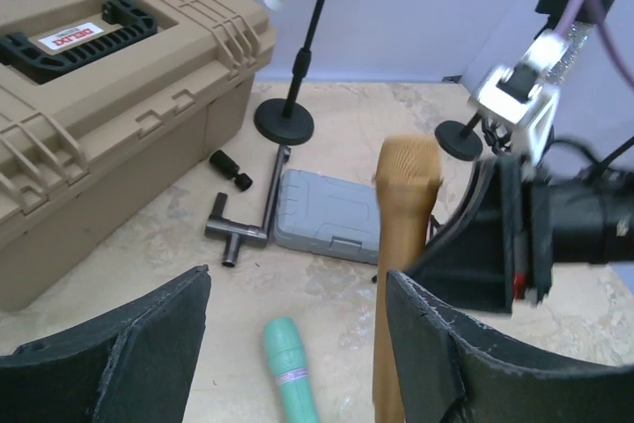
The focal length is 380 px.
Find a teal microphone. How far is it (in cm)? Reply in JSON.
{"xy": [283, 343], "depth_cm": 42.0}
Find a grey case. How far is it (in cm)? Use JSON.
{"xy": [327, 225], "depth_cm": 52.4}
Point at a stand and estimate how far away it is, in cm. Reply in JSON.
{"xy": [283, 119], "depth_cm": 67.1}
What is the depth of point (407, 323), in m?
0.112
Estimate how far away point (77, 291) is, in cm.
42.6
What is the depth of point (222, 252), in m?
0.506
